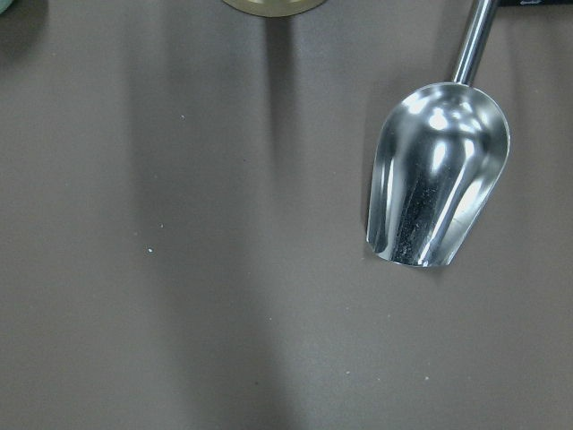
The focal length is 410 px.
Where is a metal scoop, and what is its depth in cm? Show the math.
Pixel: (438, 178)
Edges: (396, 106), (505, 163)
Apparent size = √((505 − 396)² + (163 − 106)²) = 123 px
Physical size ≈ 9.2 cm
Depth = focal length × physical size ÷ apparent size = 410 × 9.2 ÷ 123 = 30.7 cm
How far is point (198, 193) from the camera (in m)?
0.352
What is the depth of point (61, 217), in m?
0.356
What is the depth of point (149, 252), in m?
0.354
